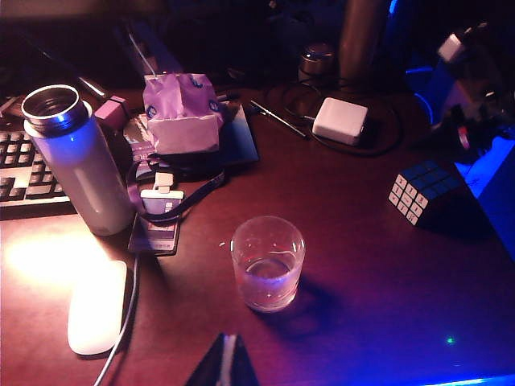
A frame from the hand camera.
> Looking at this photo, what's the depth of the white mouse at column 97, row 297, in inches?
approximately 16.9 inches
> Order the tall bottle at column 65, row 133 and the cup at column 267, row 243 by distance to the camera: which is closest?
the tall bottle
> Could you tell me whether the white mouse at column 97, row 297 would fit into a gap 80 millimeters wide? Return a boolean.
true
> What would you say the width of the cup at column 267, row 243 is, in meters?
approximately 0.070 meters
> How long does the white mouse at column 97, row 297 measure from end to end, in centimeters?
approximately 10.3 centimeters
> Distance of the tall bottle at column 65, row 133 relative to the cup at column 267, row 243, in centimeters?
approximately 24.7 centimeters
